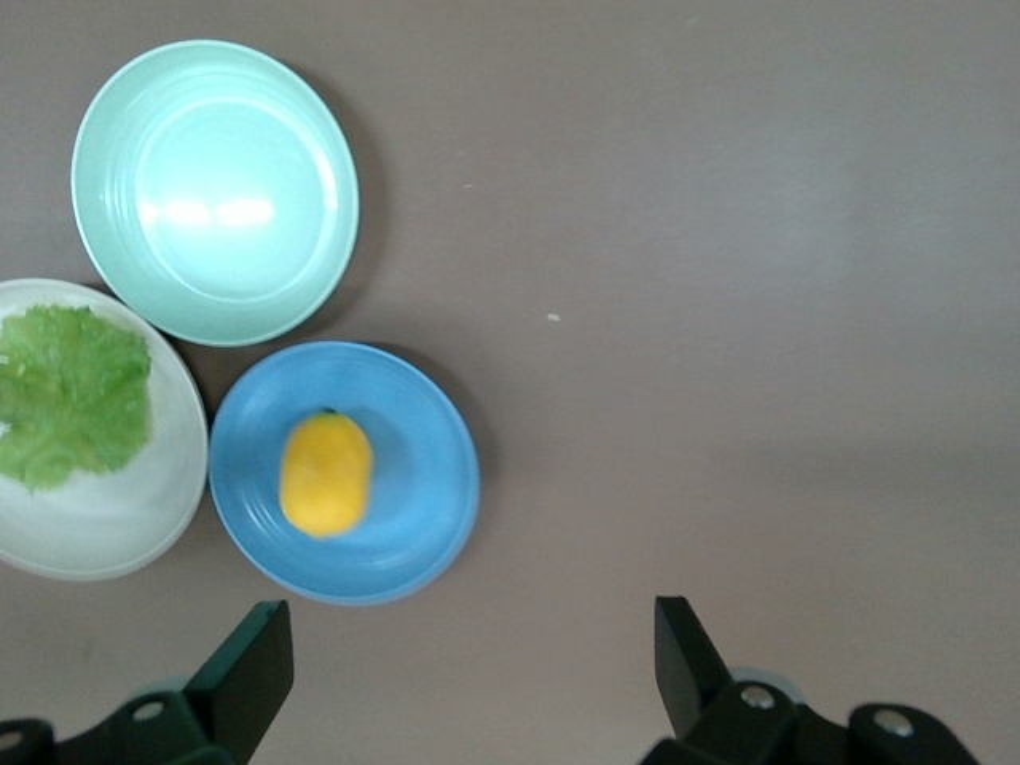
<question>Would the lemon at x=325, y=474 go between two walls 1 inch apart?
[A] No
[B] Yes</question>
<answer>A</answer>
<question>How far back from the lens is the lettuce at x=67, y=396?
[A] 8.2 inches
[B] 16.5 inches
[C] 33.3 inches</question>
<answer>B</answer>
<question>how big is the lemon at x=325, y=474 lengthwise
[A] 3.4 inches
[B] 1.8 inches</question>
<answer>A</answer>
<question>Tell me the width of the blue plate at x=431, y=478 in the real world.
[A] 3.9 inches
[B] 7.8 inches</question>
<answer>B</answer>
<question>I want to know how far the blue plate at x=431, y=478 is from the camera.
[A] 36.8 inches
[B] 17.8 inches</question>
<answer>B</answer>
